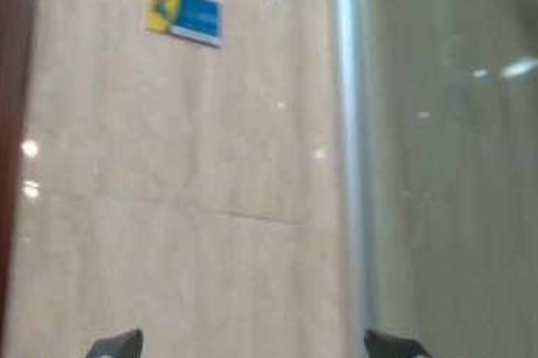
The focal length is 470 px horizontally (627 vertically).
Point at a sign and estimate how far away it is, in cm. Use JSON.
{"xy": [183, 15], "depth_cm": 74.2}
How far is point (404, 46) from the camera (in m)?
0.73
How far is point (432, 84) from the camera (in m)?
0.66
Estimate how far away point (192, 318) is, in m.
0.65
